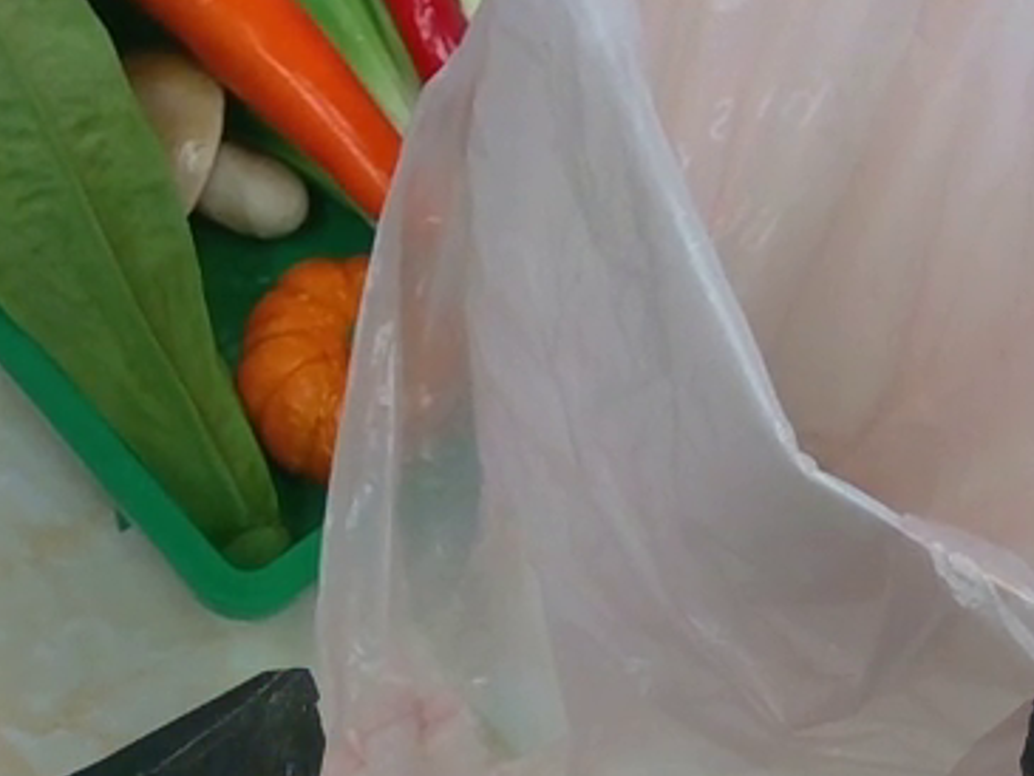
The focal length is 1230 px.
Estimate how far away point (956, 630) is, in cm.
14.7
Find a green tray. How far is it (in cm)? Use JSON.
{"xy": [236, 593], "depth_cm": 34.5}
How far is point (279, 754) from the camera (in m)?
0.136
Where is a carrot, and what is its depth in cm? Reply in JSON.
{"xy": [318, 114], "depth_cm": 38.5}
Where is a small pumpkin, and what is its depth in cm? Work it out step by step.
Pixel: (301, 318)
Opposite edges: (277, 461), (312, 258)
Size in pixels = sqrt((312 - 277)**2 + (461 - 258)**2) = 206 px
Physical size ~ 6.8 cm
Depth = focal length * physical size / size in pixels = 1230 * 6.8 / 206 = 40.6 cm
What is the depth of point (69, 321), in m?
0.349
